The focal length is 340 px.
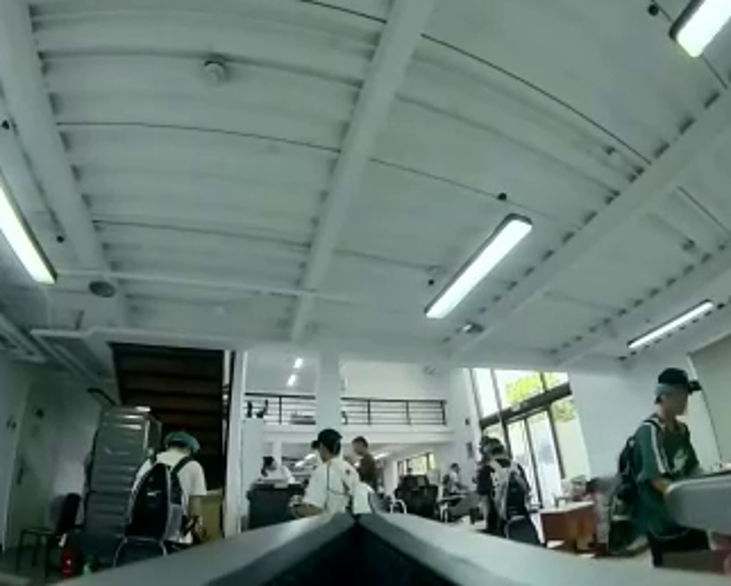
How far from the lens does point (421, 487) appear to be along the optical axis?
338.9 cm

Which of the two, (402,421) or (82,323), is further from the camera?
(402,421)

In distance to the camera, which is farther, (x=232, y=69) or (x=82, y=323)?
(x=82, y=323)

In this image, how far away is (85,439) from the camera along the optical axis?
3.28 meters

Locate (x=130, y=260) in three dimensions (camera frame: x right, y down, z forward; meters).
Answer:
(-1.790, -0.296, 2.314)

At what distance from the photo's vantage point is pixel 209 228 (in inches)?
85.37

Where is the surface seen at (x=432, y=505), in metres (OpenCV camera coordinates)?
(0.775, 2.344, 3.341)

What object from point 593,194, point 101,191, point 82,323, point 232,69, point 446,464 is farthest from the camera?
point 446,464

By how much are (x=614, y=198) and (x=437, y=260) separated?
136.4cm

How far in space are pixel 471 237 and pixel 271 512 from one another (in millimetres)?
2867

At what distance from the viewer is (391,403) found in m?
4.89

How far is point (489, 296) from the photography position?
10.316 ft

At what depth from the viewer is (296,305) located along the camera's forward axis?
3020mm

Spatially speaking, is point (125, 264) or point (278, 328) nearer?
point (125, 264)

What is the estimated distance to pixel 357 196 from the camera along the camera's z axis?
6.828 ft

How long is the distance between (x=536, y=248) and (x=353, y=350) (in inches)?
77.18

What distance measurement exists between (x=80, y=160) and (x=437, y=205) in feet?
7.06

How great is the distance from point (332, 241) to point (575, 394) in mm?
5252

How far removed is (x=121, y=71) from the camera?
1.25 meters

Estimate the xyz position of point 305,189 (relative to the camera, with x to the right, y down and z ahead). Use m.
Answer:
(-0.351, -0.620, 2.003)

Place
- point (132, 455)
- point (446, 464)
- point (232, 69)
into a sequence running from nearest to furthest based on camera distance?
point (232, 69) → point (132, 455) → point (446, 464)

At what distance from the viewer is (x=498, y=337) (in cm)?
389.4

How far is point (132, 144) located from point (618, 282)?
408.4cm
